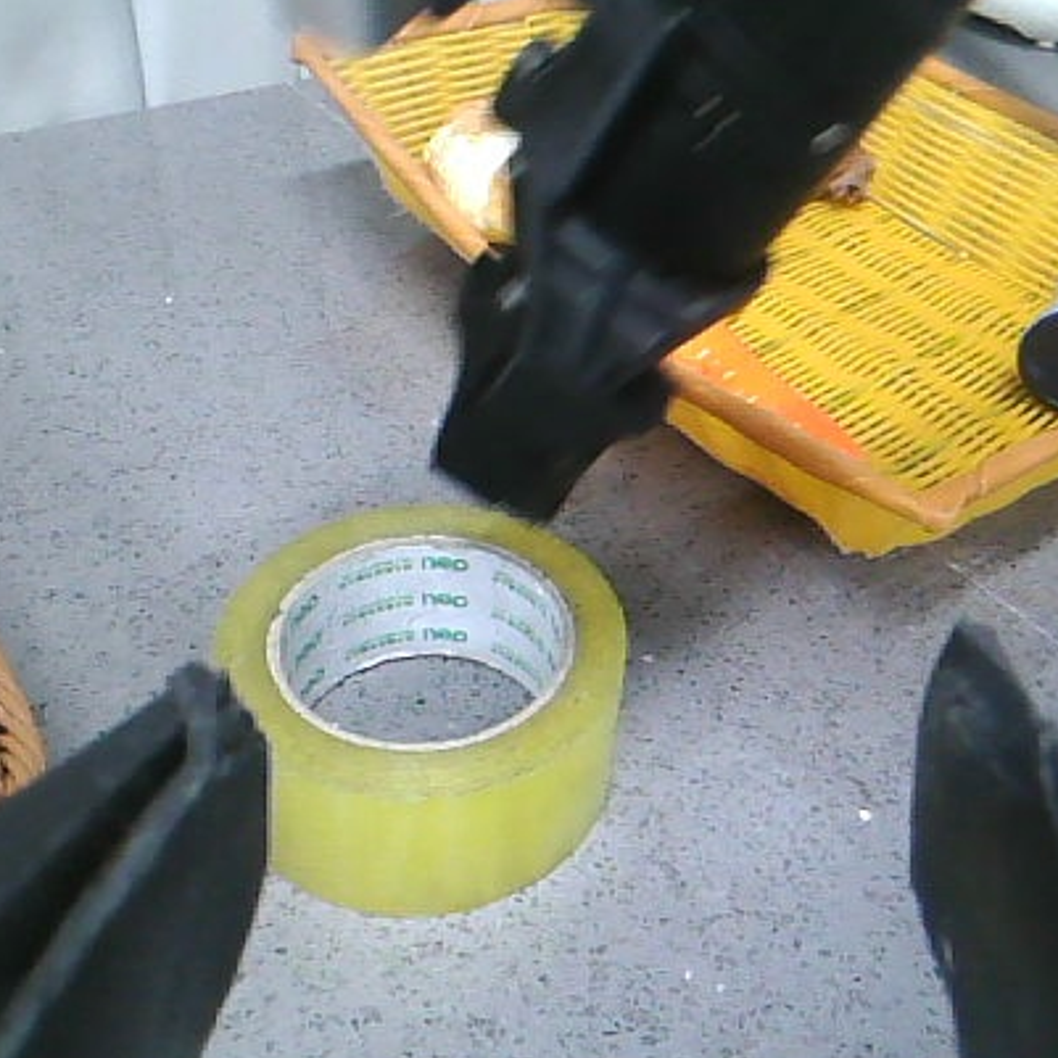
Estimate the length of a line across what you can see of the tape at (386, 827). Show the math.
Real size ≈ 11.9 cm
Opposite edges: (386, 510), (490, 899)
Size in the image = √((490 - 386)² + (899 - 510)²) = 403 px
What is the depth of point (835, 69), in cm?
24.9
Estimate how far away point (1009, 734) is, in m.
0.10
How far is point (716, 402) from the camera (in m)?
0.42
